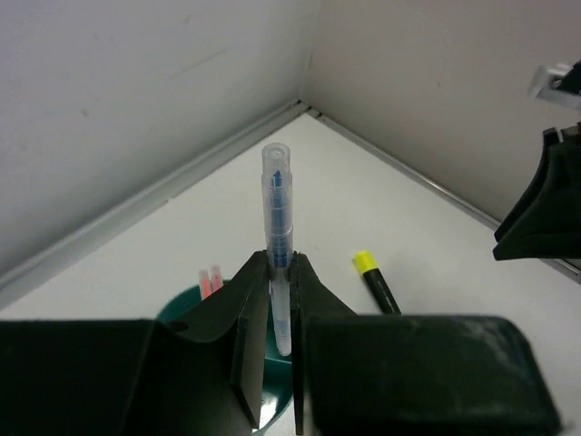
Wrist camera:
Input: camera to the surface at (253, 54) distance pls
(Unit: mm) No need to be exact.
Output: 629 millimetres.
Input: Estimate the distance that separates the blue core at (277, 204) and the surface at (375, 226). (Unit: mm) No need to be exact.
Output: 501 millimetres.
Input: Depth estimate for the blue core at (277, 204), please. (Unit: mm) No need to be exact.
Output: 117 millimetres.
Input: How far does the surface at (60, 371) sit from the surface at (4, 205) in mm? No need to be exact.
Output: 493 millimetres.
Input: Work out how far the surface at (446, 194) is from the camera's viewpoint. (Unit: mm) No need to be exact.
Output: 694 millimetres.
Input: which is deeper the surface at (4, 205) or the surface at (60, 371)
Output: The surface at (4, 205).
